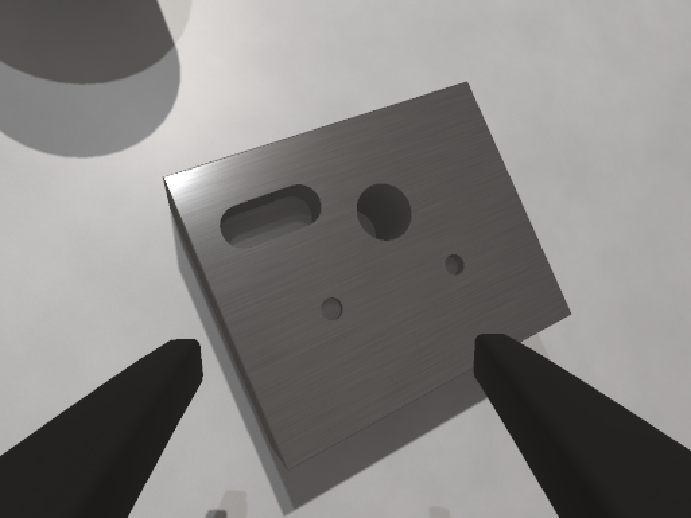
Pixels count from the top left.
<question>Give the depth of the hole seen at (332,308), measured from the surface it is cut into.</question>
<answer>0.3 centimeters</answer>
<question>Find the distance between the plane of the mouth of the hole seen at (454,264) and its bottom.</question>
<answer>0.6 centimeters</answer>
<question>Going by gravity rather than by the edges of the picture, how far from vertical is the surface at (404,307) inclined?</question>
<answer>90°</answer>
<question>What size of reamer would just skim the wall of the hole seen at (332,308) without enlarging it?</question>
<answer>0.9 centimeters</answer>
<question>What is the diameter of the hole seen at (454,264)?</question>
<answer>0.9 centimeters</answer>
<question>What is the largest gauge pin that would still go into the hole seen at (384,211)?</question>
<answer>2.5 centimeters</answer>
